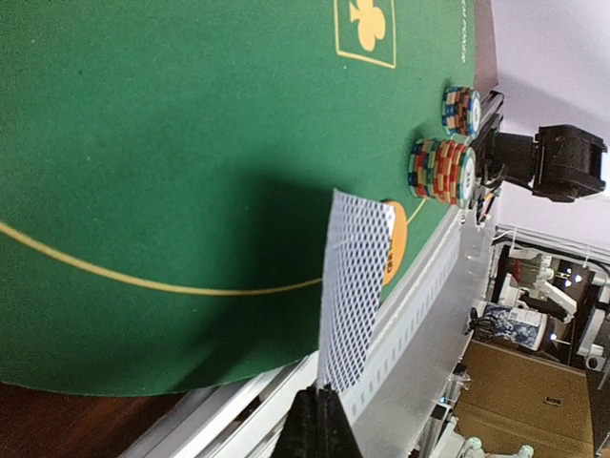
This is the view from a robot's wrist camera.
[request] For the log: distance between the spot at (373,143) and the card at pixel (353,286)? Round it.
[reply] approx. 3 inches
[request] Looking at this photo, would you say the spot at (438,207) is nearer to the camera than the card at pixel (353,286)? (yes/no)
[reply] no
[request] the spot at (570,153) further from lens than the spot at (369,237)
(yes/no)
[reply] yes
